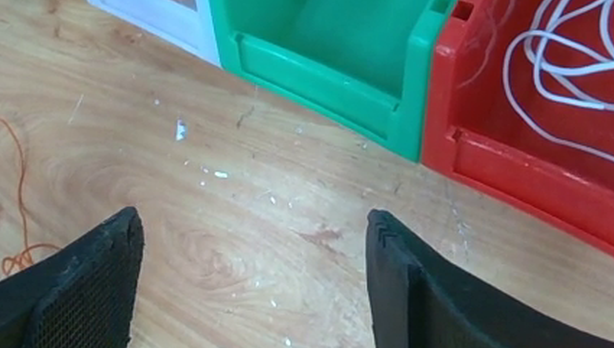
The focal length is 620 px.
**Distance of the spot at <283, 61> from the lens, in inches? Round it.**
About 12 inches.

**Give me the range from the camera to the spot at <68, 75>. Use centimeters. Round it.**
Maybe 43 centimeters.

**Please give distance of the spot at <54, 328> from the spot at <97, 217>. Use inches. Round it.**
Just about 13 inches.

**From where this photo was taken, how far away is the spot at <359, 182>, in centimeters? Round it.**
Maybe 32 centimeters.

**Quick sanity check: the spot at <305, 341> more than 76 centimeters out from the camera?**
No.

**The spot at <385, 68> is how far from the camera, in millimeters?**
It's 321 millimeters away.

